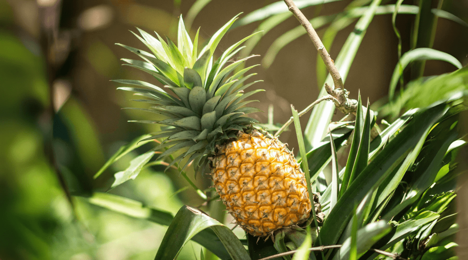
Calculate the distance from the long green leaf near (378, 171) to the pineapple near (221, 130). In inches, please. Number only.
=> 7.5
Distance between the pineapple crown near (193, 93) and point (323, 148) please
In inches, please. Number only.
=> 8.5
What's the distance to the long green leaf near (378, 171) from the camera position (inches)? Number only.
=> 13.0
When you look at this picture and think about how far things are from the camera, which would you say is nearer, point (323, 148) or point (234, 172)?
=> point (234, 172)
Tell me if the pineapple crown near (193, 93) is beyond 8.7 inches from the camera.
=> yes
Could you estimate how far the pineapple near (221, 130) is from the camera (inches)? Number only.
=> 14.7
